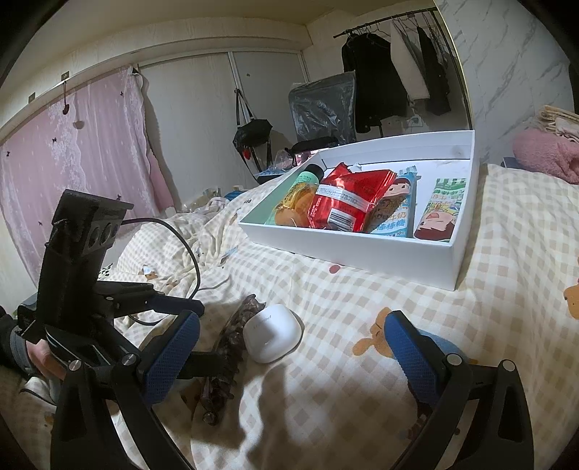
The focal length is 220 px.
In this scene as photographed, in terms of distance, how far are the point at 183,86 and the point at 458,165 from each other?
178.1 cm

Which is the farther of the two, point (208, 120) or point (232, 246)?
point (208, 120)

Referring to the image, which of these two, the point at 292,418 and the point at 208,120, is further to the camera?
the point at 208,120

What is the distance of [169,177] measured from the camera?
1.343 metres

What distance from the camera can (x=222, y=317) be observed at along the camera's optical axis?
0.208 m

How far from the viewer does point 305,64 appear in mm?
1717

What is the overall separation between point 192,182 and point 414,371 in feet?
5.493

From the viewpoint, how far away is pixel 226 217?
0.505 m

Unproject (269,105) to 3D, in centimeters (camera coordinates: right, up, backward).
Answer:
(-18.9, 123.6, -164.2)

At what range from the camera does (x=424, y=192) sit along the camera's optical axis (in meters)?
0.186

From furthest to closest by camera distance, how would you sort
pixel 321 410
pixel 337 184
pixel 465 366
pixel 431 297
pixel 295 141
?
pixel 295 141 > pixel 337 184 > pixel 431 297 > pixel 321 410 > pixel 465 366

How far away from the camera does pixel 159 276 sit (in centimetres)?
44.8

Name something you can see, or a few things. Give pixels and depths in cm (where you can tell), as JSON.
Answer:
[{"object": "case", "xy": [271, 336], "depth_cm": 14.6}, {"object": "white box", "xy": [362, 253], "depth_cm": 15.3}, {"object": "rail", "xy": [386, 22]}]

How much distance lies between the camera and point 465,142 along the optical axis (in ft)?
0.581

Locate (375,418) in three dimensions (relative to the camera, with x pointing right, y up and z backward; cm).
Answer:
(3.5, -7.0, -6.8)

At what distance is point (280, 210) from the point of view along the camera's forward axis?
9.68 inches

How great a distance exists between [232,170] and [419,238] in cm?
168.9

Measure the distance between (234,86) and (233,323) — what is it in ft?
6.196
